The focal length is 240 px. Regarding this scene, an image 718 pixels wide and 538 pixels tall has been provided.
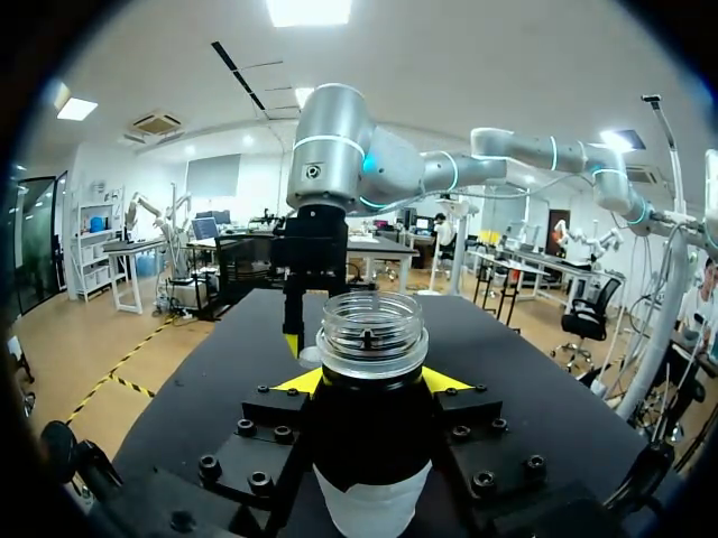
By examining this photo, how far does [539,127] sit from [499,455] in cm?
355.9

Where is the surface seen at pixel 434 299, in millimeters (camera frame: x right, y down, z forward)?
(208, 73, 714)

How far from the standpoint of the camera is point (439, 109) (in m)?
2.316

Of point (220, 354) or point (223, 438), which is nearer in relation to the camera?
point (223, 438)

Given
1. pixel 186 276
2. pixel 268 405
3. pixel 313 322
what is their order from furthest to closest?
1. pixel 186 276
2. pixel 313 322
3. pixel 268 405

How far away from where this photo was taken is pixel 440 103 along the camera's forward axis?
217.5 cm

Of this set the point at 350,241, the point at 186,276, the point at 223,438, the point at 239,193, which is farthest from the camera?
the point at 239,193

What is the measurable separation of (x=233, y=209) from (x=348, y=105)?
13.774 ft

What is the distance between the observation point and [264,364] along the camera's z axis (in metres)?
0.327

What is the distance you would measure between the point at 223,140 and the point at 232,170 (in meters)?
0.625

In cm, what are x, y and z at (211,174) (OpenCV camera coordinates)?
(-291.2, -190.5, 344.1)

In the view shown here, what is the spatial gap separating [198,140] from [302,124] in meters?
4.427

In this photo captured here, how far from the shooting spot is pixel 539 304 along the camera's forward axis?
3.219 metres

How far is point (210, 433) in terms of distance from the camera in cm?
17.6

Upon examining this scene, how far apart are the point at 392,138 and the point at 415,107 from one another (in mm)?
2856

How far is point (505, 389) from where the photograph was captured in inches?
11.62

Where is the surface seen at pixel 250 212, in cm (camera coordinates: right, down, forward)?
(-201.2, -110.1, 364.9)

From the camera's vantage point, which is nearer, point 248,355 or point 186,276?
point 248,355

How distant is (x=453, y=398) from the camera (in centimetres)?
6.9

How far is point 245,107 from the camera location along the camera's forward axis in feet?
7.292

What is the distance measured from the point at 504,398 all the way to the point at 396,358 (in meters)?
0.318

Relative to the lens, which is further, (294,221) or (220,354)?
(220,354)

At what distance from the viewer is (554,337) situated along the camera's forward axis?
206.9cm
